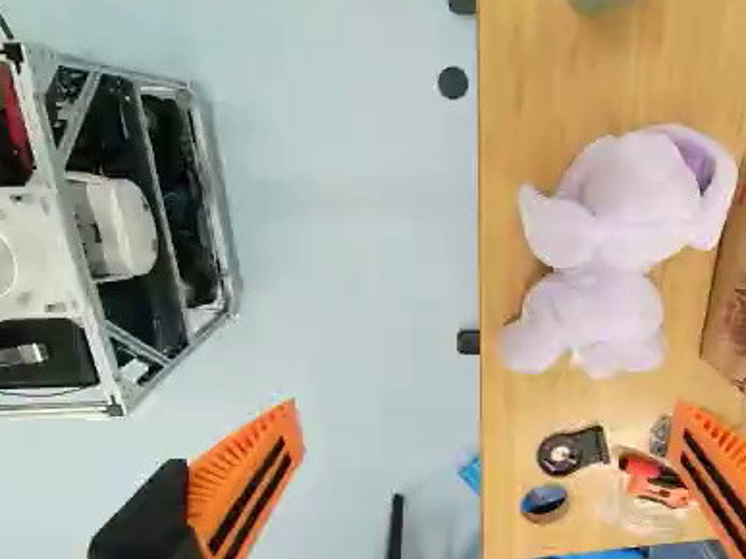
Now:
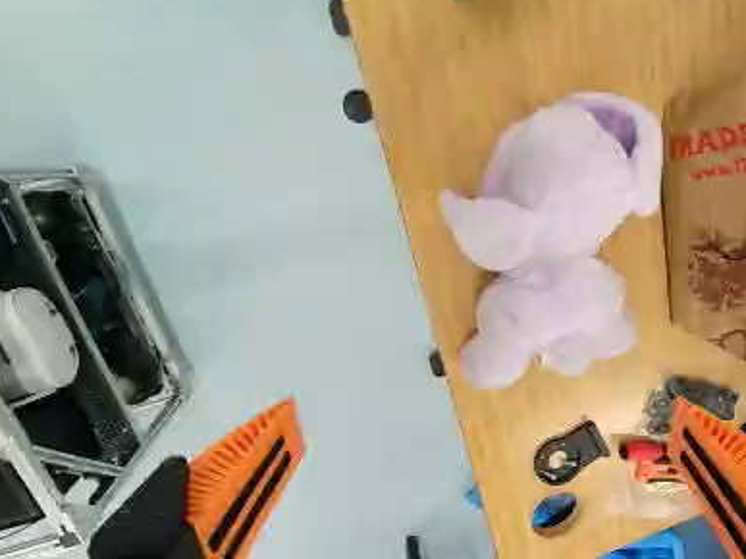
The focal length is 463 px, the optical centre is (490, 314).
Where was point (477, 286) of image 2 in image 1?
[530, 276]
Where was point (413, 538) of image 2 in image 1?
[400, 497]
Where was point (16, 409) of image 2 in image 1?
[98, 284]
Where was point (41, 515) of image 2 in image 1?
[96, 382]
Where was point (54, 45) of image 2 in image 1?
out of view
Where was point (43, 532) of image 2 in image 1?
[93, 398]
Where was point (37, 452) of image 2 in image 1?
[107, 326]
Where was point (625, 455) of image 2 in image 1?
[624, 466]
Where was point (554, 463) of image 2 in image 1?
[556, 456]
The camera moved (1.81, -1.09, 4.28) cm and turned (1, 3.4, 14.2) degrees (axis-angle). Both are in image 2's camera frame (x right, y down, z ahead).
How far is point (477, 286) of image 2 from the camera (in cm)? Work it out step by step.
Match in image 1: (530, 276)
Lens distortion: small
Corrected for the turn = (530, 276) rotated by (-1, -3.4, -14.2) degrees = (493, 279)
Parallax in x = 493 − 477 = 16 px
Pixels from centre = 493 − 490 = 3 px
Depth = (focal length × move right − pixels from centre × move ahead) / parallax = (463 × 1.81 − 3 × 4.28) / 16 = (838.03 − 12.84) / 16 = 825.19 / 16 = 51.6 cm
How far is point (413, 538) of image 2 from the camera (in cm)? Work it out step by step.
Match in image 1: (400, 497)
Lens distortion: small
Corrected for the turn = (400, 497) rotated by (-1, -3.4, -14.2) degrees = (420, 529)
Parallax in y = 529 − 538 = -9 px, too small to triangulate
Estimated depth ≈ 138.6 cm
